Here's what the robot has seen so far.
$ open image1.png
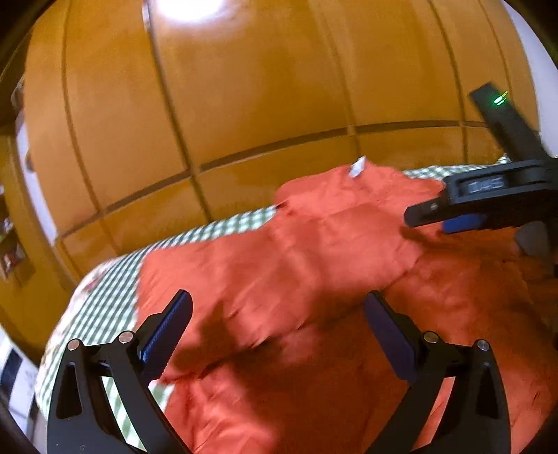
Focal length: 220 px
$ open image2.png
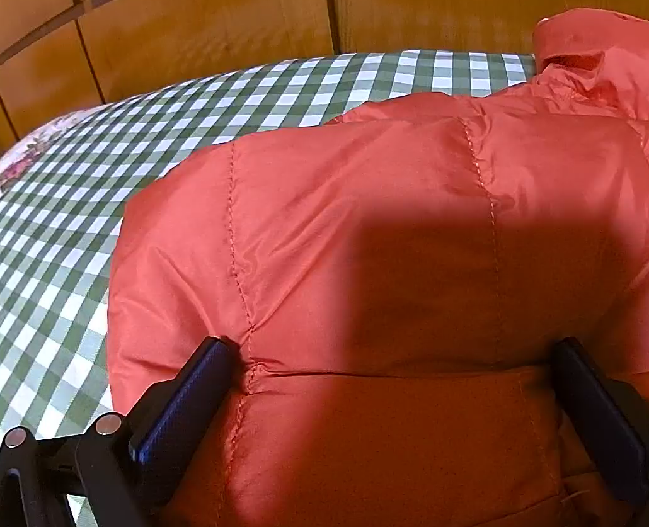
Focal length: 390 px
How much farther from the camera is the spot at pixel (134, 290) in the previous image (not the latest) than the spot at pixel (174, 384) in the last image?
10.7 inches
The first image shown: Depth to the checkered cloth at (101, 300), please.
13.5 inches
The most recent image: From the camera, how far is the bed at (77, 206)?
10.1 inches
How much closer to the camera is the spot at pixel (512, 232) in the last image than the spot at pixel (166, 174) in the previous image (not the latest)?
13.3 inches
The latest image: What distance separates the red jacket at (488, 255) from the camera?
3.7 inches
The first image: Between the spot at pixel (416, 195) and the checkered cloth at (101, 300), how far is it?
25.7 inches
